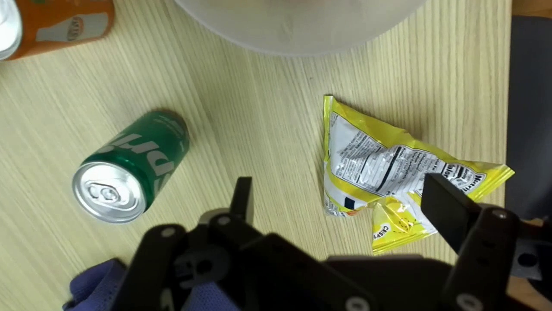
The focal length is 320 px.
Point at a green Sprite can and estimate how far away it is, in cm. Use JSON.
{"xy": [133, 159], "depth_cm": 22.6}
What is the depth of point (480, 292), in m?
0.073
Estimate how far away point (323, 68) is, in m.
0.277
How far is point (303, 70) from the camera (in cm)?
27.9
